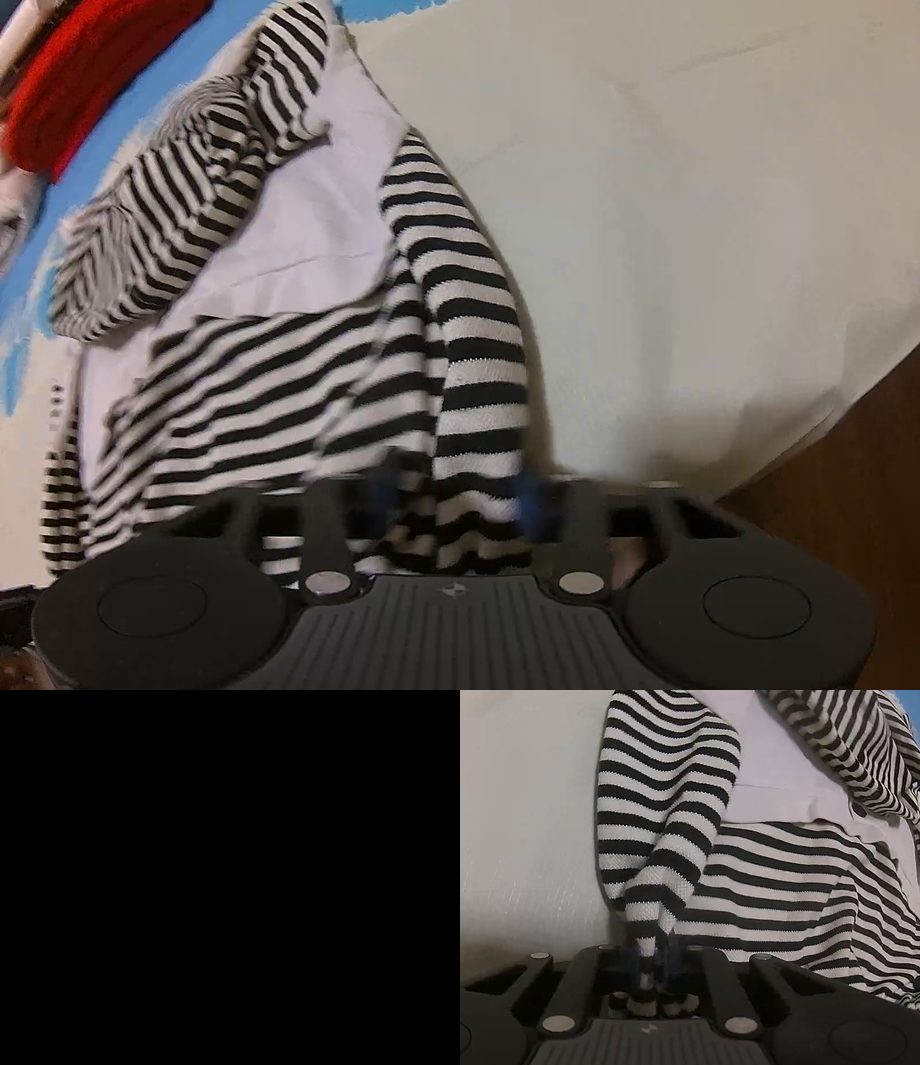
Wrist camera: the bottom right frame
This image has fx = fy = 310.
Answer this for the image: the point at <491, 982> closer to the camera than the single striped garment at <764, 888>? (yes/no)
yes
Estimate the camera's range to the point at <562, 991>. (Unit: cm)
7.2 cm
Can you tell me whether the point at <609, 1029> or the point at <805, 939> is closer to the camera?
the point at <609, 1029>
